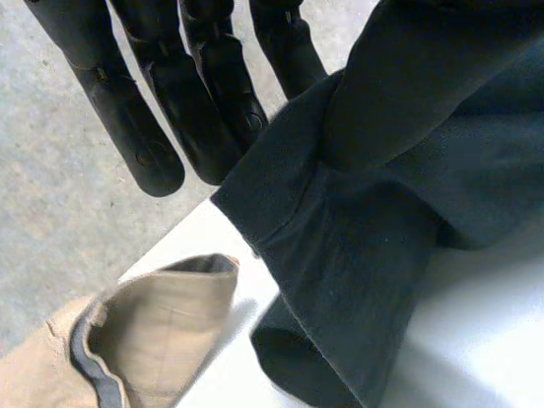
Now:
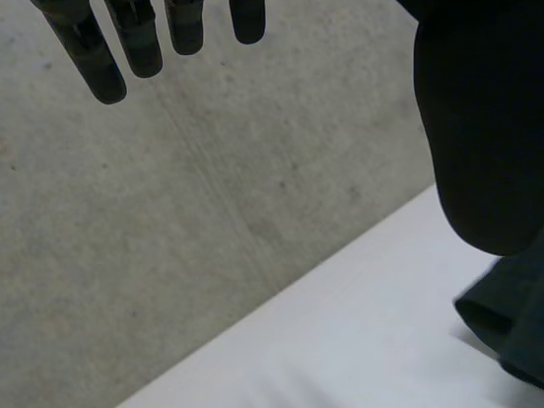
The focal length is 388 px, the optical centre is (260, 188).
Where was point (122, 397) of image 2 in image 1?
[118, 276]
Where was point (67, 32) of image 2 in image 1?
on the gripper
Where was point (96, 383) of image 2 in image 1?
[90, 269]
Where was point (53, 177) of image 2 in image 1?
out of view
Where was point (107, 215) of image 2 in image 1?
[62, 113]
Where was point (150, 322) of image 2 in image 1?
[128, 209]
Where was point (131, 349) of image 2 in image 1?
[116, 235]
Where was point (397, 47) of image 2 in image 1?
out of view
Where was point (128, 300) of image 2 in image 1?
[103, 192]
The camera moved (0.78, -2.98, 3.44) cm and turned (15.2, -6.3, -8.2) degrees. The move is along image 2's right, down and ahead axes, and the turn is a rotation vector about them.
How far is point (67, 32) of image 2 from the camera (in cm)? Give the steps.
Same point in image 1: it moves with the camera, so can't triangulate
Depth by eye ≈ 12.4 cm
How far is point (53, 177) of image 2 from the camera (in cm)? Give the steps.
Same point in image 1: out of view, so can't triangulate
Depth by eye ≈ 56.5 cm
